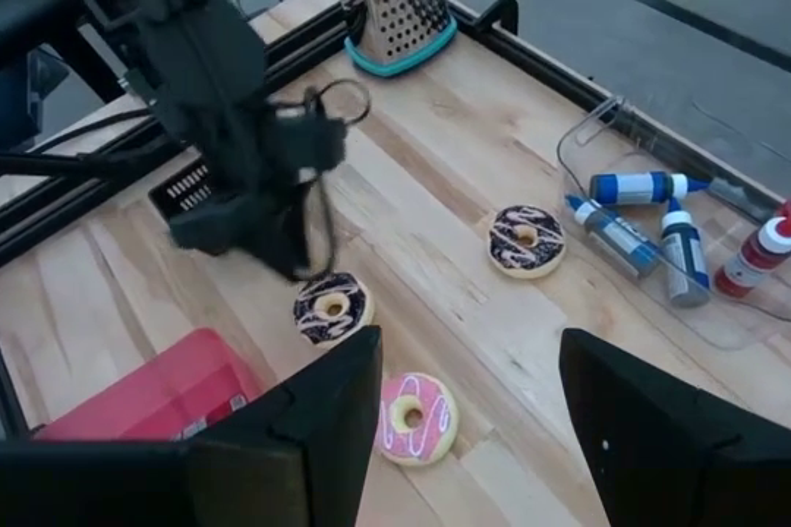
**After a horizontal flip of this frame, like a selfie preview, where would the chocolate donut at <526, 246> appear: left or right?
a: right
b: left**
b

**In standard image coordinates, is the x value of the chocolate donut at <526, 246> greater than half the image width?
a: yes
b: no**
a

